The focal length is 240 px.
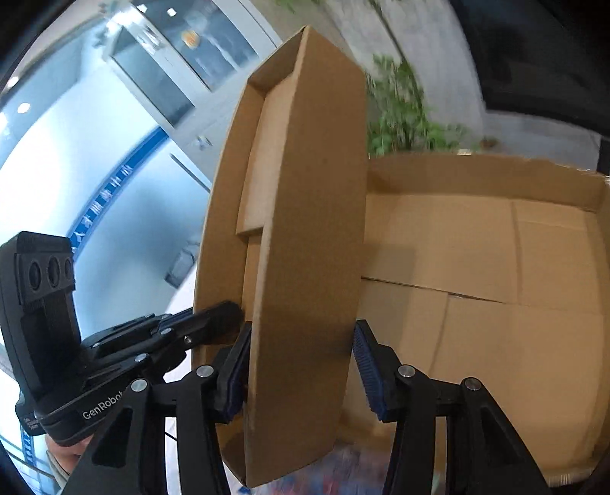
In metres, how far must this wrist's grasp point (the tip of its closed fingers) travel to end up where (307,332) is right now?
0.021

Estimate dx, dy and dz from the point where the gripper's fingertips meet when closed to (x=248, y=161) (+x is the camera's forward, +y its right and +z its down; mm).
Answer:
(70, -51, -128)

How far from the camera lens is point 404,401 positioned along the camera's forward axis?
0.243 feet

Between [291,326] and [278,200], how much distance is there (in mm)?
56

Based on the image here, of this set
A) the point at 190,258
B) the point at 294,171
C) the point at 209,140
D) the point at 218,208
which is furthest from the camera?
the point at 190,258

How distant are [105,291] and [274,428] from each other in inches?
66.22

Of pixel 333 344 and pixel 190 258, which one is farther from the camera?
pixel 190 258

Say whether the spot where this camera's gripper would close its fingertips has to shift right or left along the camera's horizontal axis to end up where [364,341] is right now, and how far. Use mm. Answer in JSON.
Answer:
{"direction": "right", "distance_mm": 30}

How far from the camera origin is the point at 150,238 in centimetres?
134.0

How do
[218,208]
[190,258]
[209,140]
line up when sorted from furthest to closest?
1. [190,258]
2. [209,140]
3. [218,208]

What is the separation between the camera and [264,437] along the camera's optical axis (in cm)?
9.0

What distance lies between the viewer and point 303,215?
0.348ft

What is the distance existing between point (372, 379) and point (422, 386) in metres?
0.023

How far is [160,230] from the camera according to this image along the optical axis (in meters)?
1.377

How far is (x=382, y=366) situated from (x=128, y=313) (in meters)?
1.785

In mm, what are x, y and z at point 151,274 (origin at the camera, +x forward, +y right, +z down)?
(1391, -1050, 97)

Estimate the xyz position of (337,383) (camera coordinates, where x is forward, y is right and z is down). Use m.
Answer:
(0.119, 0.020, 0.070)

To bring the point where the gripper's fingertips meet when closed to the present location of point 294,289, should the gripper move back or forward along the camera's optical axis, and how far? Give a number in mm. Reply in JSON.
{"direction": "back", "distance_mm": 26}

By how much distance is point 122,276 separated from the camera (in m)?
1.240

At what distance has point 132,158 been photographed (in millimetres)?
1018

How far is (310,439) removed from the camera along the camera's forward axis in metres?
0.107

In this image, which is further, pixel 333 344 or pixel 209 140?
pixel 209 140

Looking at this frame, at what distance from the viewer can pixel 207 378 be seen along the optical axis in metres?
0.079

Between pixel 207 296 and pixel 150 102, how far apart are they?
1379 mm

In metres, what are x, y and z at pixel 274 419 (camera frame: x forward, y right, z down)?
(0.094, -0.014, 0.077)

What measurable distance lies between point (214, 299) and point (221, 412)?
0.119m

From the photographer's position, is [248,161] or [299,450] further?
[248,161]
